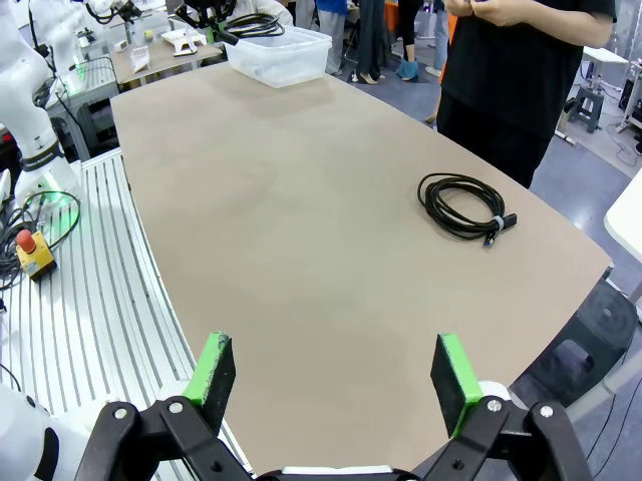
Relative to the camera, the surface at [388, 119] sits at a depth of 29.6 inches.
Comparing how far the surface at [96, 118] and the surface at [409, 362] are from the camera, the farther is the surface at [96, 118].
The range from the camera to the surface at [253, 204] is 21.5 inches.
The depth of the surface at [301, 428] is 12.4 inches.
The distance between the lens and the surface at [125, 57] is 75.0 inches.
